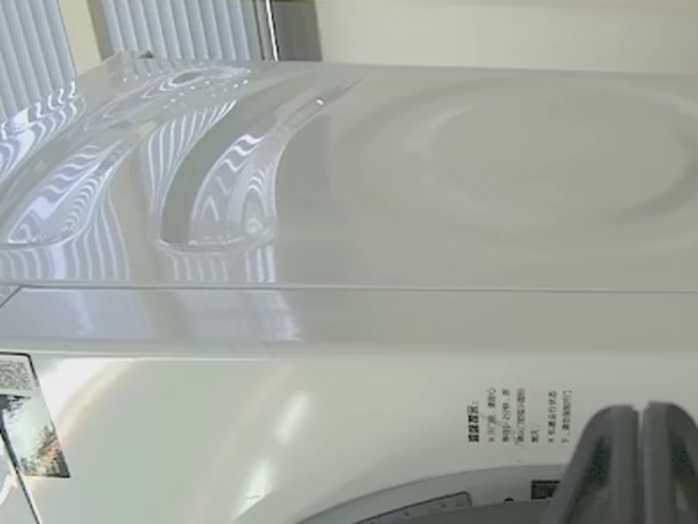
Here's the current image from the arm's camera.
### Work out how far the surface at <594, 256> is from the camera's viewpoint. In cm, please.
approximately 42.5 centimetres

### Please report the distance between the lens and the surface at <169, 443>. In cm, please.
approximately 42.4 centimetres

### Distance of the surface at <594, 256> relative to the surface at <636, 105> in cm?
approximately 23.4 centimetres

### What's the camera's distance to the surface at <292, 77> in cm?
approximately 72.3 centimetres

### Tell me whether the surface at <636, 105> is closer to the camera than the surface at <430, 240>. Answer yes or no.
no

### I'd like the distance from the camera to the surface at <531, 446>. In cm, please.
approximately 38.2 centimetres

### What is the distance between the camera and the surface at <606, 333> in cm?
approximately 36.6 centimetres

